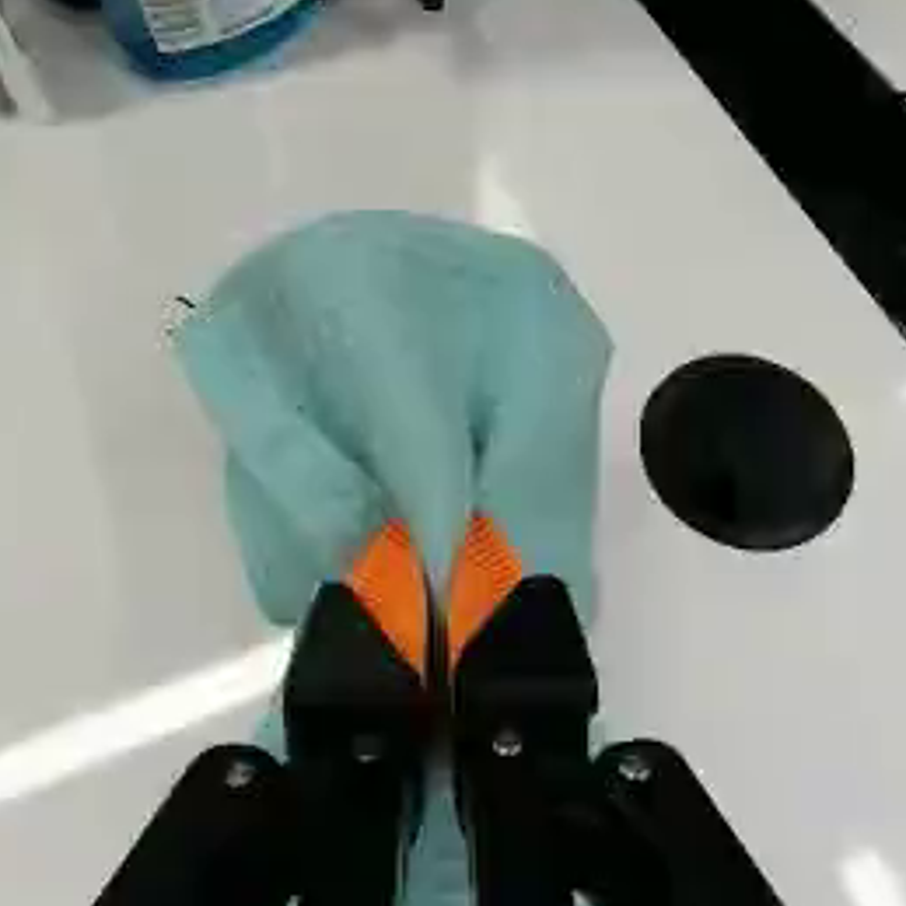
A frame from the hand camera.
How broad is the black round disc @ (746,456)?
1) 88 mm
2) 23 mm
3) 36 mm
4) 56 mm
1

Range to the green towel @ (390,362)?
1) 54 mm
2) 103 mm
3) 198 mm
3

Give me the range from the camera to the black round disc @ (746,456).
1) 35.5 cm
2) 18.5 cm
1

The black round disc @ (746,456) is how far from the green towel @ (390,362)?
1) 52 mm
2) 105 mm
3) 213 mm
3

